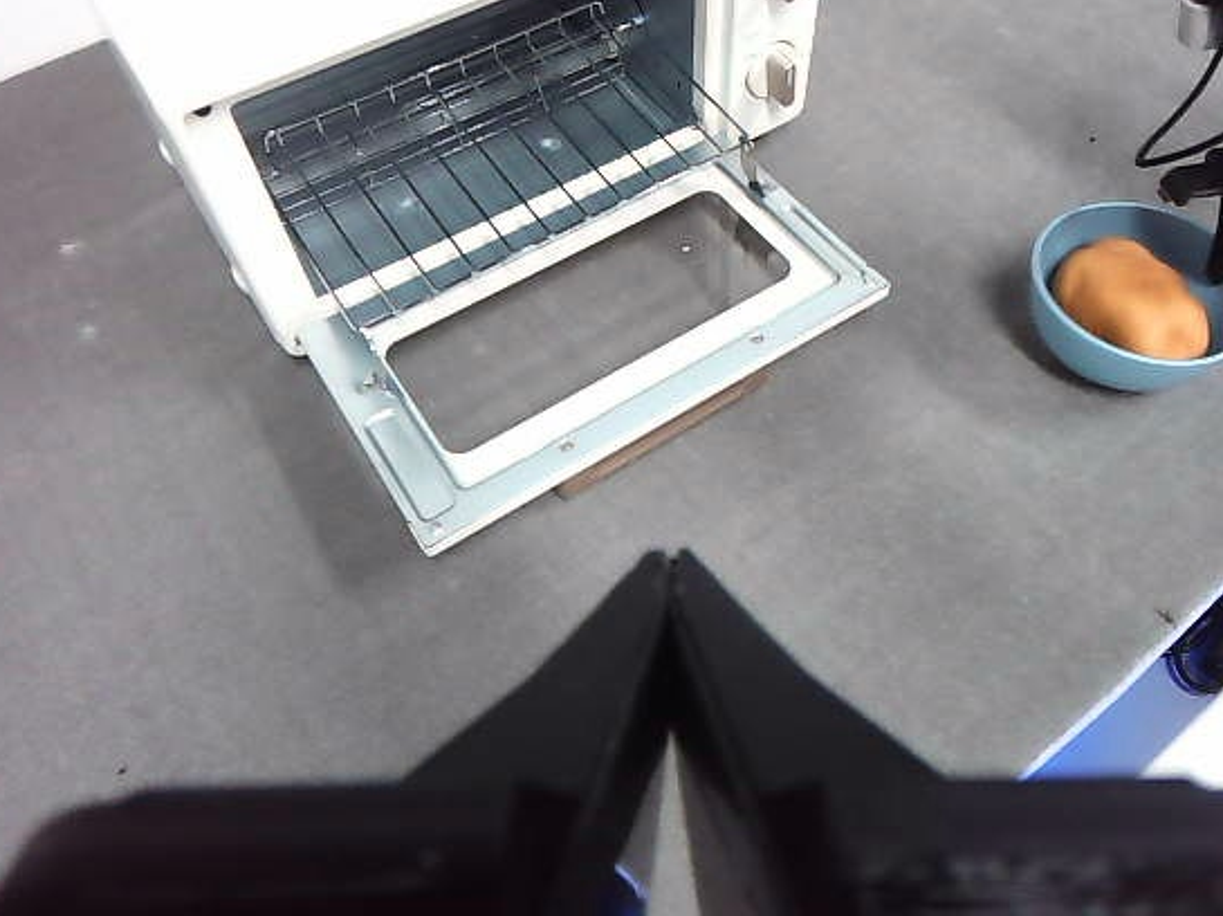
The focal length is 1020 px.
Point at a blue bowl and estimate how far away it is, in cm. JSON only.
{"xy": [1176, 241], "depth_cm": 58.2}
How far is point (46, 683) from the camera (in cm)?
48.7
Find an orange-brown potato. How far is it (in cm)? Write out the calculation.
Position in the image: (1116, 288)
Edge pixels: (1072, 256), (1204, 353)
Span in the image = sqrt((1204 - 1072)^2 + (353 - 256)^2) = 164 px
True span ≈ 8.5 cm
Distance = focal length * true span / span in the image = 1020 * 8.5 / 164 = 52.9 cm
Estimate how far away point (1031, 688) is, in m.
0.487
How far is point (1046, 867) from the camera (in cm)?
5.2
